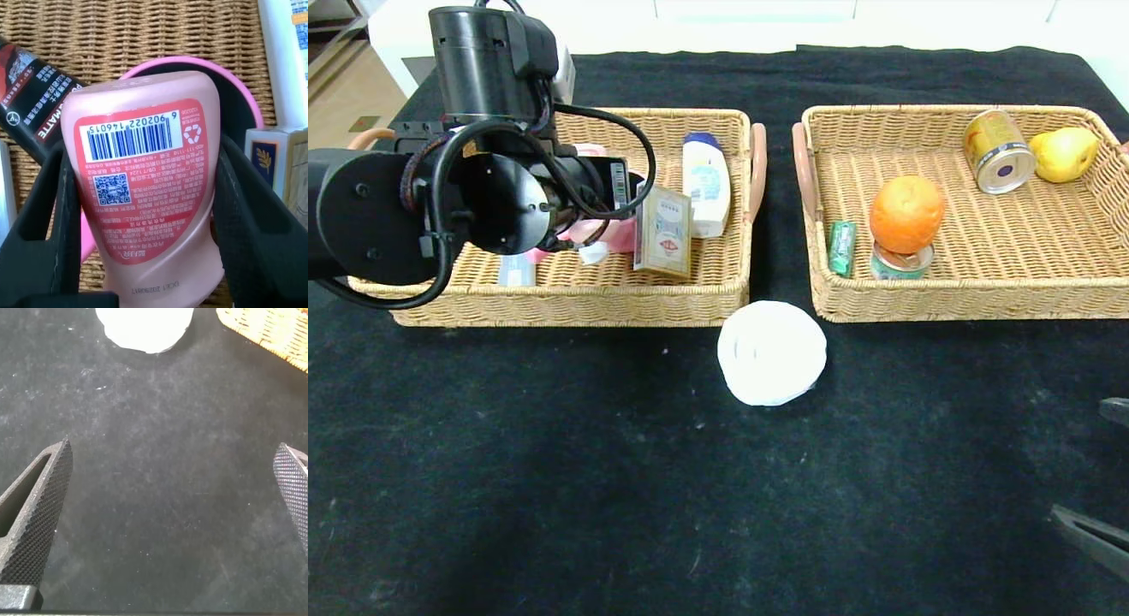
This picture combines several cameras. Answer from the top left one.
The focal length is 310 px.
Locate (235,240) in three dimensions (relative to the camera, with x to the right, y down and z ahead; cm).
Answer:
(2.3, 2.4, 8.9)

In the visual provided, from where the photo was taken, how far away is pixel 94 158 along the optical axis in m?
0.094

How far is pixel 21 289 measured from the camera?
0.205 ft

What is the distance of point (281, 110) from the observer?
0.209 meters

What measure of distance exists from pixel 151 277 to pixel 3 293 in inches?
2.28

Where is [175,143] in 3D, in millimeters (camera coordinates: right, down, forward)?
(6, -3, 96)

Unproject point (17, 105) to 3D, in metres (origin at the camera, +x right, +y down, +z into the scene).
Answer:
(-0.090, -0.032, 0.191)

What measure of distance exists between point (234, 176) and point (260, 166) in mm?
47

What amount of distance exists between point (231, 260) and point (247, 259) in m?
0.015

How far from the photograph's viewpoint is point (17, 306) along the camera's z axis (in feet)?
0.192

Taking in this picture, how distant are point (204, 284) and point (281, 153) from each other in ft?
0.198

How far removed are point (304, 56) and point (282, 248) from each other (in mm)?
167

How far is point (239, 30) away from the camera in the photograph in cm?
24.7

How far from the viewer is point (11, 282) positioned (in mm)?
64

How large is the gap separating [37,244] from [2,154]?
0.152 m

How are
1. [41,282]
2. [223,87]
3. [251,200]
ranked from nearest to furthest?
[41,282] → [251,200] → [223,87]

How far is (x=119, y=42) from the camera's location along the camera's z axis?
0.244 meters

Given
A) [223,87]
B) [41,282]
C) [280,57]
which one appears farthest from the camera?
[280,57]

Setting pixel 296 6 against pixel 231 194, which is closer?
pixel 231 194

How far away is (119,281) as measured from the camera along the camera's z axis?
109 millimetres

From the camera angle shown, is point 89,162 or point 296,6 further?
point 296,6

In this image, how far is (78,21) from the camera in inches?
9.68
